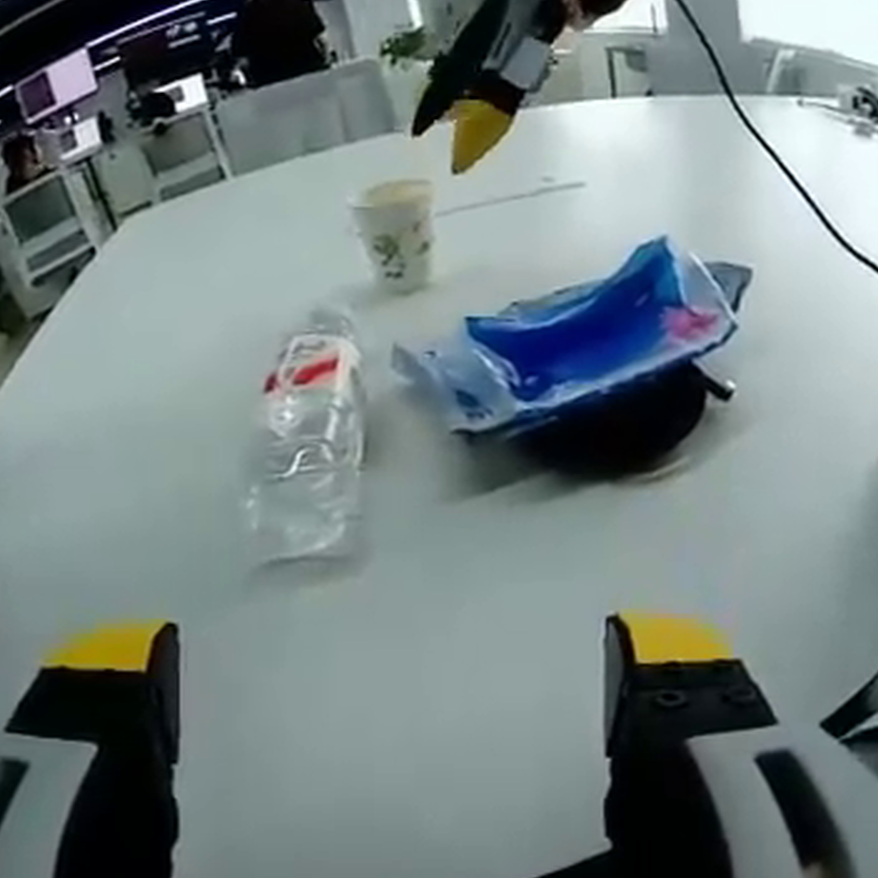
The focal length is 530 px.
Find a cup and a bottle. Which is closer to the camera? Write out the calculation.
Cup: pixel (392, 223), depth ≈ 39.3 cm
Bottle: pixel (305, 500), depth ≈ 24.6 cm
Compare the depths: 24.6 < 39.3
Closer: bottle
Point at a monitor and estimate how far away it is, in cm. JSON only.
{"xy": [66, 81], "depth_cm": 251.0}
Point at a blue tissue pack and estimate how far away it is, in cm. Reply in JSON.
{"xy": [520, 367], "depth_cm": 25.8}
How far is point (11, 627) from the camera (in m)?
0.23
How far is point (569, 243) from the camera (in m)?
0.45
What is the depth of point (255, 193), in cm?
86.8
